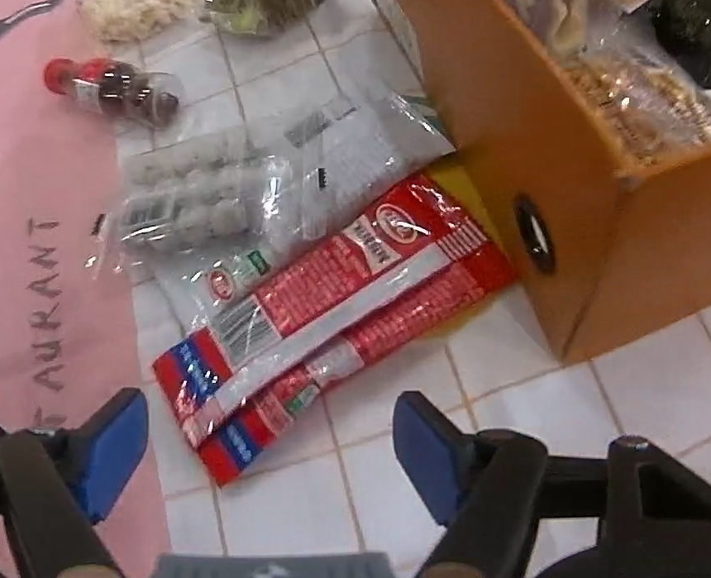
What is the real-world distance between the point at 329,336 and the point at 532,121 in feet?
0.35

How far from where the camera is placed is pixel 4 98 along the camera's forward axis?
34.5 cm

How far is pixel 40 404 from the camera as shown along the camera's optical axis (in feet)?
0.80

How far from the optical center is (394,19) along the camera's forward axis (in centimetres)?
26.7

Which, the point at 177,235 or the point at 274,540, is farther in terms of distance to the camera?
the point at 177,235

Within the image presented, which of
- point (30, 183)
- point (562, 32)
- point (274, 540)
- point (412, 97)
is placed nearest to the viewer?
point (274, 540)

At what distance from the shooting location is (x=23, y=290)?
0.894ft

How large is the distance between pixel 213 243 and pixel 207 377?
6.4 cm

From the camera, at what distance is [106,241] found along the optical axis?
274 millimetres

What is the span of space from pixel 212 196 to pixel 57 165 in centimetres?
11.0

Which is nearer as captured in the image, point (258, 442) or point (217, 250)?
point (258, 442)

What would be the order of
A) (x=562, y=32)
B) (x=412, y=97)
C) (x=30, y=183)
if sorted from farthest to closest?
(x=30, y=183), (x=412, y=97), (x=562, y=32)

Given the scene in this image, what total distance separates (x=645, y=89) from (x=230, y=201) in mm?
183

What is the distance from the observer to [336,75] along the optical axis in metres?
0.29

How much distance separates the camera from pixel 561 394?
209 mm

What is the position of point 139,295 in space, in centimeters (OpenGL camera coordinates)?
(-9.3, -0.3, -25.8)

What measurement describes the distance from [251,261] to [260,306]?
2.4 cm

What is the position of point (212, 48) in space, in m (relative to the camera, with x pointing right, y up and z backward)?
(-0.078, 0.134, -0.321)

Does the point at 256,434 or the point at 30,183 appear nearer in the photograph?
the point at 256,434

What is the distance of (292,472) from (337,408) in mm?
29

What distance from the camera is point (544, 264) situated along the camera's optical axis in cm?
18.6

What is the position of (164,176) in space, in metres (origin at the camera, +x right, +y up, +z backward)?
(-0.087, 0.051, -0.270)

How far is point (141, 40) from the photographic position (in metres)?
0.34
